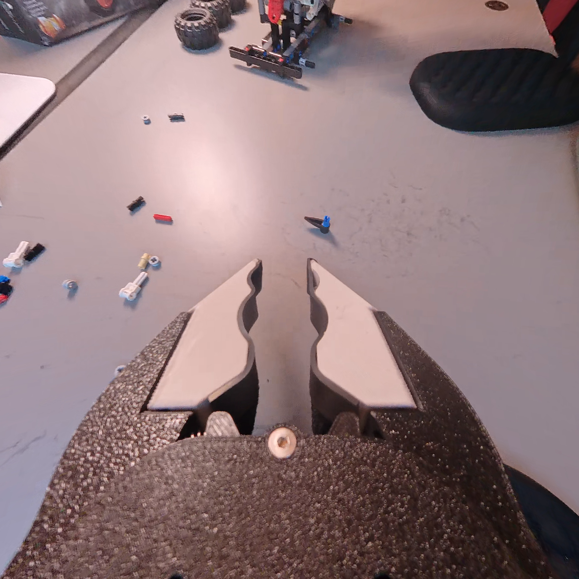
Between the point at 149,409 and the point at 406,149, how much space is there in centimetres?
30.1

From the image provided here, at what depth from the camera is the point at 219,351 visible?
7.9 cm

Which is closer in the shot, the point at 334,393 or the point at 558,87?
the point at 334,393

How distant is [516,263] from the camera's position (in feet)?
0.639

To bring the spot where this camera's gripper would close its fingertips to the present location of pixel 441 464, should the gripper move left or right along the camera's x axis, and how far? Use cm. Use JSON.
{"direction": "right", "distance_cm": 3.3}

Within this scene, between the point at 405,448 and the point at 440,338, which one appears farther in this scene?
the point at 440,338

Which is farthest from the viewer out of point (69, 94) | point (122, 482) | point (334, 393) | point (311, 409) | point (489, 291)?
point (69, 94)

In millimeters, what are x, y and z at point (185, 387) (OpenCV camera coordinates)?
(-29, 27, 68)

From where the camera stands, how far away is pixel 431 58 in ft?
0.939

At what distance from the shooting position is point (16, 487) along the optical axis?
135 mm

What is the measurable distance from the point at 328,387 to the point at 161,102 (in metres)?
0.360

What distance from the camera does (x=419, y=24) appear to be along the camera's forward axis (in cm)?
36.2

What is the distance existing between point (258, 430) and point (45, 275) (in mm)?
201

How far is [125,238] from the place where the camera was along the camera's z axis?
8.02 inches

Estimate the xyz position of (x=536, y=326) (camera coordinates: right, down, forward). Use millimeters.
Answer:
(176, 26, 174)

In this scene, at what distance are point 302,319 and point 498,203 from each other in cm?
21.2

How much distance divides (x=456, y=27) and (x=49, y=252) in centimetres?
58.8

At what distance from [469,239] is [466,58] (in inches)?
9.82

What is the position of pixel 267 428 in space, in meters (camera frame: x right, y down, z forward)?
(-0.013, 0.084, 0.147)

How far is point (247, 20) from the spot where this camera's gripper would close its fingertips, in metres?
0.450

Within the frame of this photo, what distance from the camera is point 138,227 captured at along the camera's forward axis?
20.9cm

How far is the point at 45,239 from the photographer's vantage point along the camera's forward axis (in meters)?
0.203

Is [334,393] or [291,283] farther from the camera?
[291,283]

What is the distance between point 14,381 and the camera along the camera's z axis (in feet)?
0.517

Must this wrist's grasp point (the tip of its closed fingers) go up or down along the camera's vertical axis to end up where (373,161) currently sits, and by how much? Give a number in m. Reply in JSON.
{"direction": "up", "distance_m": 0.115}

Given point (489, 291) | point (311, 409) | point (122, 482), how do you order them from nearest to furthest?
point (122, 482)
point (311, 409)
point (489, 291)

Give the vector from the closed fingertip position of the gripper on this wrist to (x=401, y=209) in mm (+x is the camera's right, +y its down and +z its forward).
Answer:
(101, -58, 66)
